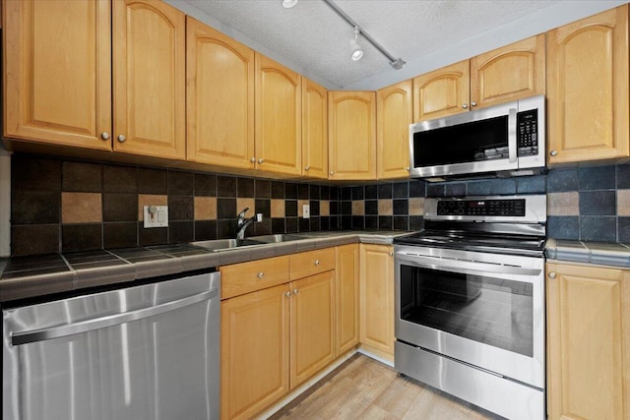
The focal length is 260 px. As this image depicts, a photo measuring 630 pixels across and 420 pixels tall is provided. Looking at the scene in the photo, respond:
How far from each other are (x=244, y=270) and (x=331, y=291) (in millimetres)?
754

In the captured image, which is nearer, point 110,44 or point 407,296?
point 110,44

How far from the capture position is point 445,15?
5.90 ft

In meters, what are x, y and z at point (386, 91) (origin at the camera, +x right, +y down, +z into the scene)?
(0.59, -0.98, 2.20)

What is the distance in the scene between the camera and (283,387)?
151cm

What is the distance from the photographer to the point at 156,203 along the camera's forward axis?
156 centimetres

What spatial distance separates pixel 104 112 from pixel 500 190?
7.86 ft

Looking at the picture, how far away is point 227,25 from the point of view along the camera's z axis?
1.90 metres

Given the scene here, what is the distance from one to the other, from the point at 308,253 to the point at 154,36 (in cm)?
138

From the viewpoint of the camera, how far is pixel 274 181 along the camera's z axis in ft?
7.29

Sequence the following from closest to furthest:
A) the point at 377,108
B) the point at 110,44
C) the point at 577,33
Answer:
the point at 110,44 → the point at 577,33 → the point at 377,108

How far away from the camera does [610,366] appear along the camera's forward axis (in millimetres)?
1201

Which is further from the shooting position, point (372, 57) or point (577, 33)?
point (372, 57)

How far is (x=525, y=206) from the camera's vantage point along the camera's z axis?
70.3 inches

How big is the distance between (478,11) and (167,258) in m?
2.40

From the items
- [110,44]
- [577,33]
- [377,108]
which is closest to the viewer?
[110,44]

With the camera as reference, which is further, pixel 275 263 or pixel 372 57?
pixel 372 57

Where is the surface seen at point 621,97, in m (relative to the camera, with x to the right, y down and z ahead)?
(1.54, -0.56, 1.33)

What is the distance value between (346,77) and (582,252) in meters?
2.31

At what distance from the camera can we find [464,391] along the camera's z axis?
5.11ft

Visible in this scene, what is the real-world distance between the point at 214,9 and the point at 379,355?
2.70 m

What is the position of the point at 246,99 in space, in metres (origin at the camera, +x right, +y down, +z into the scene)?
(-0.42, -0.68, 1.64)

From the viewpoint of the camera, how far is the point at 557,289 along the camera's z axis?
4.30 ft
